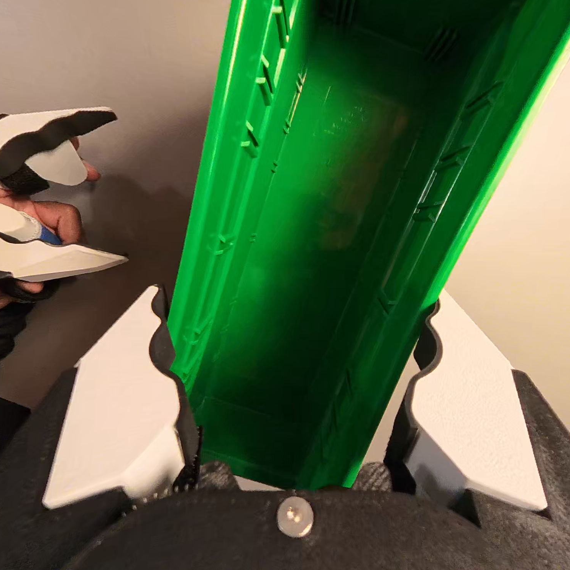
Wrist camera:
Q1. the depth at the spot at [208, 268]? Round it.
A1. about 14 cm

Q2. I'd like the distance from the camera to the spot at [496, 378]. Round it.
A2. about 8 cm

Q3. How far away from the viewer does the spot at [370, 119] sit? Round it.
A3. about 18 cm

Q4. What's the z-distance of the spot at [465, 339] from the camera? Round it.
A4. about 9 cm

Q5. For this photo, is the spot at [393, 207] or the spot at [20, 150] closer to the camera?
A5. the spot at [393, 207]

